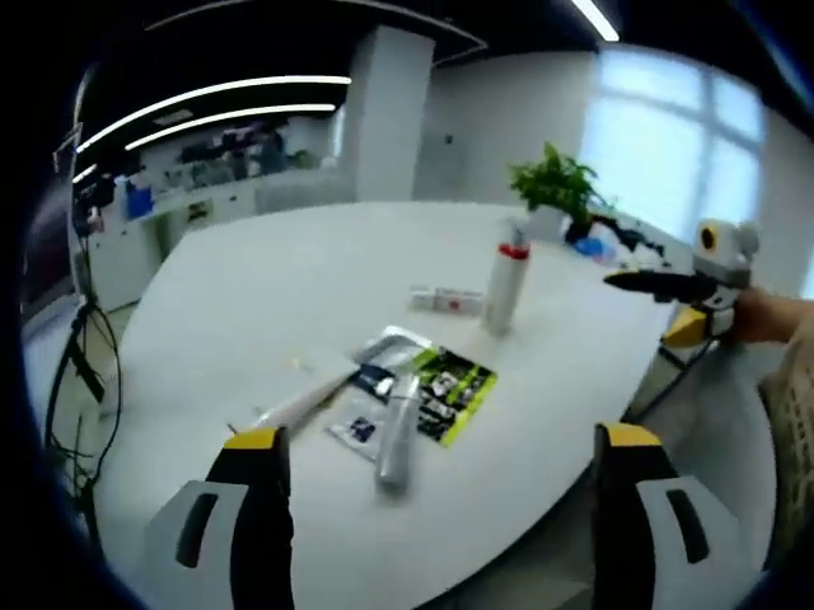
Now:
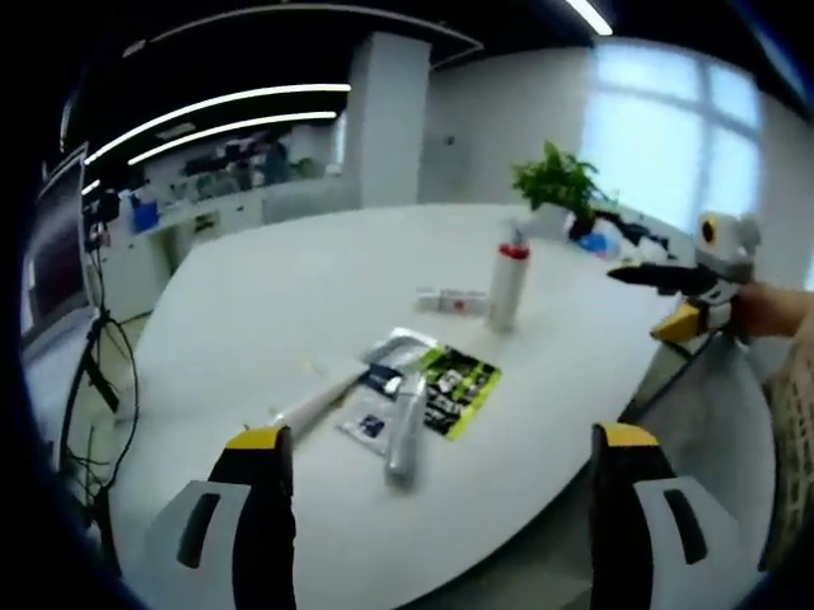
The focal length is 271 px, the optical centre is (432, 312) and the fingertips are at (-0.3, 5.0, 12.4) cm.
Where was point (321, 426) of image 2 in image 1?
[309, 427]
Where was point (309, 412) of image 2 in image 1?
[298, 412]
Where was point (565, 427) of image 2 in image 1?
[561, 432]
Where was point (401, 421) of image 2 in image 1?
[392, 426]
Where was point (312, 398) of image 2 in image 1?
[300, 397]
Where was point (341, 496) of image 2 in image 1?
[330, 504]
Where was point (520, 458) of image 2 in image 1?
[517, 464]
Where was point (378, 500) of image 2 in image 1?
[369, 508]
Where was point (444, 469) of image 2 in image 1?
[438, 476]
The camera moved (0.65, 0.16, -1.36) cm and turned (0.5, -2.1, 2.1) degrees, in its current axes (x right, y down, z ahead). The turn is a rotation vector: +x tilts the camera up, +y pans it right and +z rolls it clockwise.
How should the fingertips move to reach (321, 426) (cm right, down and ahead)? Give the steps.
Match in image 1: (309, 427)
Lens distortion: too large to triangulate
Estimated depth ≈ 24.1 cm
Right of the camera ≈ -11.3 cm
Down from the camera ≈ 11.6 cm
Offset = (right, down, depth) − fingertips = (-11.3, 11.6, 24.1) − (-0.3, 5.0, 12.4) = (-11.0, 6.6, 11.7) cm
Is that point where the fingertips would close? no
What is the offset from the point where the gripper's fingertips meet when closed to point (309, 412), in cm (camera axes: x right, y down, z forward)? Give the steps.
Match in image 1: (298, 412)
Lens distortion: too large to triangulate
Estimated depth ≈ 23.7 cm
Right of the camera ≈ -12.3 cm
Down from the camera ≈ 9.9 cm
Offset = (right, down, depth) − fingertips = (-12.3, 9.9, 23.7) − (-0.3, 5.0, 12.4) = (-12.0, 4.9, 11.3) cm
Is that point where the fingertips would close? no
